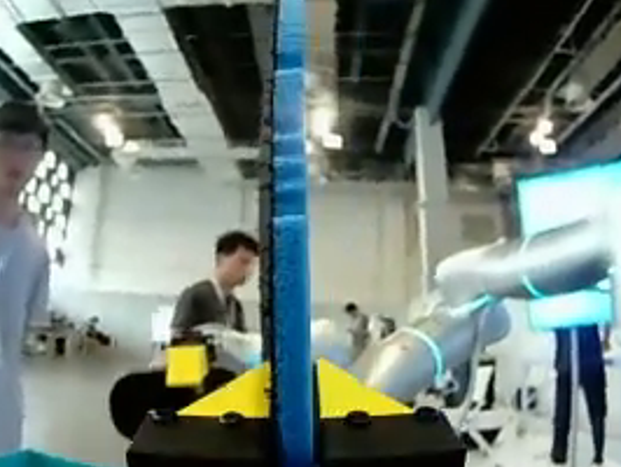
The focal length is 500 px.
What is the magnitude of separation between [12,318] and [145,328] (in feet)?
19.816

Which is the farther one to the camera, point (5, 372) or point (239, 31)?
point (239, 31)

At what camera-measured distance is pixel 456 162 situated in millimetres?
7722

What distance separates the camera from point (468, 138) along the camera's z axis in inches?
286.59

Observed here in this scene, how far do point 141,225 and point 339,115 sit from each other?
351.7 cm

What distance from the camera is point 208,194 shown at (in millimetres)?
7566

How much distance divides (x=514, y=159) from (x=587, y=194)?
20.391 ft

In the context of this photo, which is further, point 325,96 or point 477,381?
point 325,96

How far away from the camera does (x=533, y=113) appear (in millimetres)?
6449

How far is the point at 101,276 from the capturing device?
7.241m

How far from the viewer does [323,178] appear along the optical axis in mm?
7710

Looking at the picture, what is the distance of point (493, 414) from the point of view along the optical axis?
12.644 feet

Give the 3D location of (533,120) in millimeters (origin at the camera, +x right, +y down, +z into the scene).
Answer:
(3286, -1584, 6590)

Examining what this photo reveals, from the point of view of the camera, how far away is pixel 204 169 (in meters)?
7.634

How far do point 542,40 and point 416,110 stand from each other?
2.180 metres

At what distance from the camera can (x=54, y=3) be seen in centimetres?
444.0

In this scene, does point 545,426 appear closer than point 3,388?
No

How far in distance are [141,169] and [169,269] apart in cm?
176.5

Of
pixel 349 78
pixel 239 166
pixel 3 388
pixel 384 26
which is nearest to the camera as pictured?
pixel 3 388

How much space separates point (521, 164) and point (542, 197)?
6149mm

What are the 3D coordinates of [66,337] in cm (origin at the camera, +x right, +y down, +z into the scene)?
(-365.7, 166.1, 674.5)

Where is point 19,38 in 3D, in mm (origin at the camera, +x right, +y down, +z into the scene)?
(-3559, -2286, 4923)

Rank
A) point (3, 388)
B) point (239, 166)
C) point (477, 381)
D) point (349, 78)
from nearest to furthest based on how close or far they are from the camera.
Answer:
point (3, 388) < point (477, 381) < point (349, 78) < point (239, 166)
